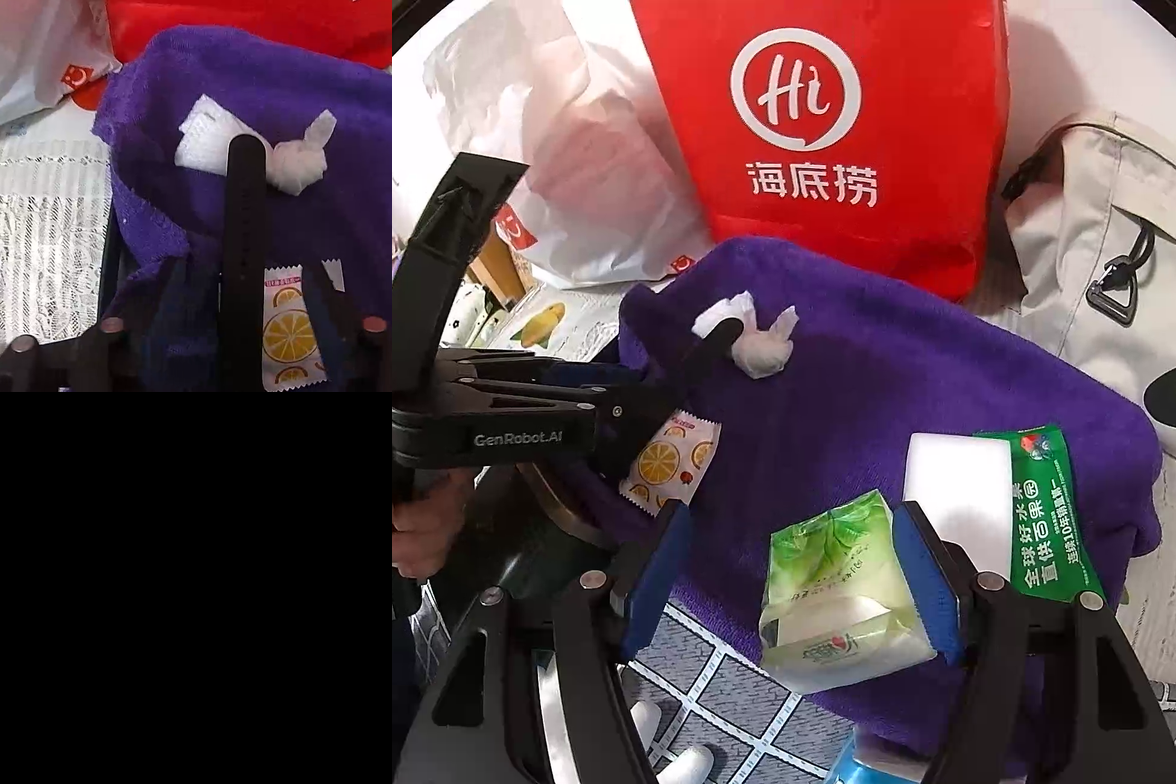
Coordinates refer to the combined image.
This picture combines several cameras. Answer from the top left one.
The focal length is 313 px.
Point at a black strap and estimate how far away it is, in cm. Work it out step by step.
Location: (245, 239)
Edges: (220, 267), (265, 268)
Size in pixels = √((265 − 220)² + (268 − 267)²) = 45 px
Physical size ≈ 2.0 cm
Distance from the camera = focal length × physical size ÷ size in pixels = 313 × 2.0 ÷ 45 = 13.9 cm
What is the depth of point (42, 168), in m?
0.158
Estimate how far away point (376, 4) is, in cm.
17.0
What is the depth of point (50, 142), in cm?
16.6
